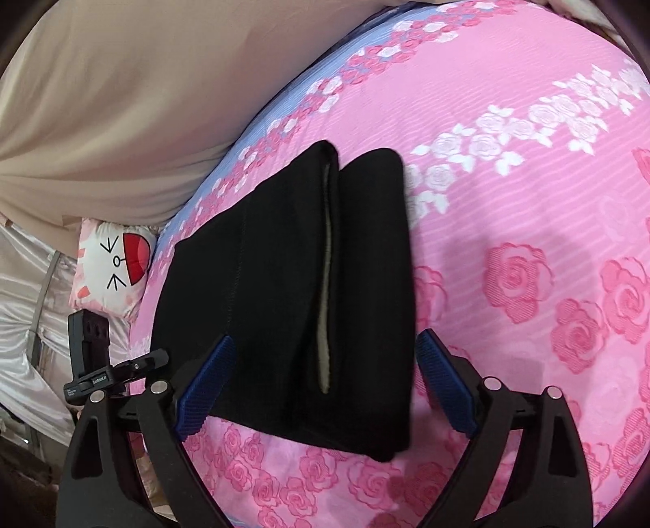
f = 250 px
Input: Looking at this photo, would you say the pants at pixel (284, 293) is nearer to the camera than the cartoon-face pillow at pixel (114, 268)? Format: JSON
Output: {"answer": true}
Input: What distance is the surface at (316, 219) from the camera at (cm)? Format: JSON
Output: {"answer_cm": 12.9}
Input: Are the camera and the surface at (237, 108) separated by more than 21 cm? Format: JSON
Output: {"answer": true}
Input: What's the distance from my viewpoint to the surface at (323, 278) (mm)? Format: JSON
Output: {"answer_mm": 120}
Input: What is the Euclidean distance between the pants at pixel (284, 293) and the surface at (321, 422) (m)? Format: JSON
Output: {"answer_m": 0.068}
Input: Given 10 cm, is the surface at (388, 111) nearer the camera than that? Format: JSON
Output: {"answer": false}
